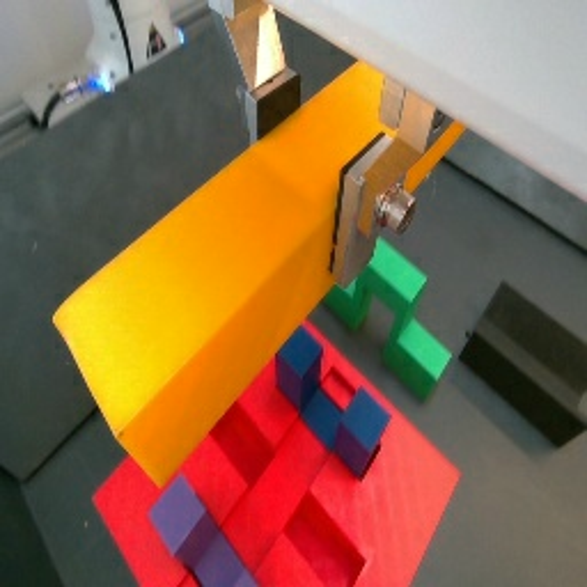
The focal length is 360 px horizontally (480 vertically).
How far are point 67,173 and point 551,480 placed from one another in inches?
21.89

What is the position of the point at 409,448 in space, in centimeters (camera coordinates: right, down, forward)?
(11.2, 10.5, 32.8)

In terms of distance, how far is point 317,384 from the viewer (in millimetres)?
353

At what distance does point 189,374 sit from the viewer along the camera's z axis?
0.346ft

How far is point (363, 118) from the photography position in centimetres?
15.6

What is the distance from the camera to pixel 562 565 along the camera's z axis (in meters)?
0.332

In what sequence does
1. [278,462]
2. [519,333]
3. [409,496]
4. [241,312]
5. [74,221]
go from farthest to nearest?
[519,333]
[74,221]
[278,462]
[409,496]
[241,312]

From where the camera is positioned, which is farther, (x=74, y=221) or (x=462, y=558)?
(x=74, y=221)

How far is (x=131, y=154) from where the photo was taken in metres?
0.407

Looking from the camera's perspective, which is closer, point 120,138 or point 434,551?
point 434,551

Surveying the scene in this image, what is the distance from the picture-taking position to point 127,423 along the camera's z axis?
9.5 cm

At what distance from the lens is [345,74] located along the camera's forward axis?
0.562ft

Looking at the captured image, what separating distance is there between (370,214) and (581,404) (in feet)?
1.385

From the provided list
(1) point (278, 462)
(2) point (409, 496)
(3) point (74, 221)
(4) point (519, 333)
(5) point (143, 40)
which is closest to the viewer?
(2) point (409, 496)

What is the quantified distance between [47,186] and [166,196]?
121mm

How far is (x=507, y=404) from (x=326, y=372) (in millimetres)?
215

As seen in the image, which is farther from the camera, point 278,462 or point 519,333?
point 519,333

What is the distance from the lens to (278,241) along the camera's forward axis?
0.123m

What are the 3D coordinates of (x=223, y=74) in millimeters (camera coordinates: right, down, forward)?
(-82, -216, 463)

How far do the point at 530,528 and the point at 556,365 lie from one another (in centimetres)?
14.6

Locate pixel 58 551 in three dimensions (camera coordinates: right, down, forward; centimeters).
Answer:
(-21.8, 18.4, 34.0)

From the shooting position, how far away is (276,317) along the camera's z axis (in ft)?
0.434

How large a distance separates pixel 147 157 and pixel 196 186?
6.1 cm
